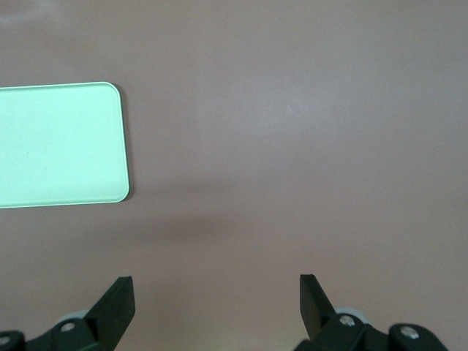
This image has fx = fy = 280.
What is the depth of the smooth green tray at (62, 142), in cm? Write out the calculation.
Actual span ≈ 26.7 cm
Edge pixels: (59, 84), (64, 204)
Span in the image = √((64 − 59)² + (204 − 84)²) = 120 px
Depth = focal length × actual span / span in the image = 280 × 26.7 / 120 = 62.3 cm
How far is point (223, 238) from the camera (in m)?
0.655
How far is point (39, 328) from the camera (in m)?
0.686
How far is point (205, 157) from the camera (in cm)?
63.3
